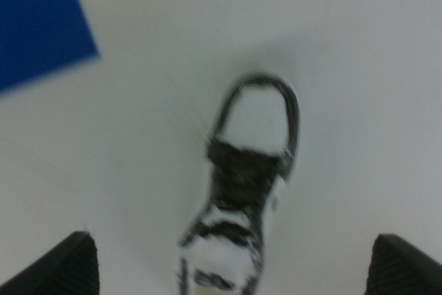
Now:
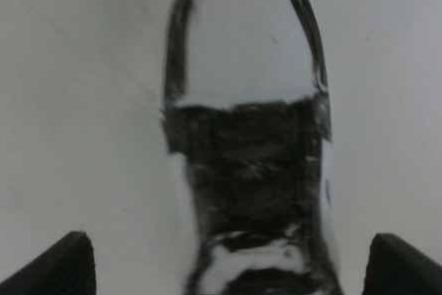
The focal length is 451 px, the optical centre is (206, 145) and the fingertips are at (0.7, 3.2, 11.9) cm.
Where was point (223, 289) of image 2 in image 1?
[212, 226]
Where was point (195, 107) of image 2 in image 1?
[226, 143]
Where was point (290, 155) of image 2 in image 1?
[260, 176]
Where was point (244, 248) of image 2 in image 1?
[225, 210]
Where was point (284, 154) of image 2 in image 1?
[257, 175]
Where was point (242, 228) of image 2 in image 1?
[227, 201]
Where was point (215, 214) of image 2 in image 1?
[217, 192]
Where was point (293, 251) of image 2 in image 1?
[246, 218]
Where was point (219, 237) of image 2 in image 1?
[215, 201]
